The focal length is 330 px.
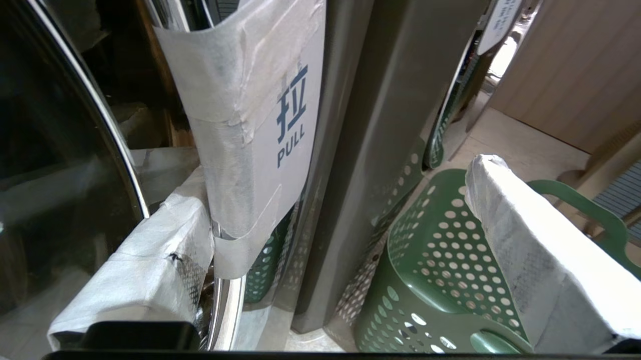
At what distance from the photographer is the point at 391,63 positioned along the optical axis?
0.692ft

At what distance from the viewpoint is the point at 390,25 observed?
0.656ft

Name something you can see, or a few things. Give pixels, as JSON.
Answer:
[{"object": "laundry basket", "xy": [441, 270]}]

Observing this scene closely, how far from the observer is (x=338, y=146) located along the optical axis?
9.85 inches

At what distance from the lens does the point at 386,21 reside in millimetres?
199
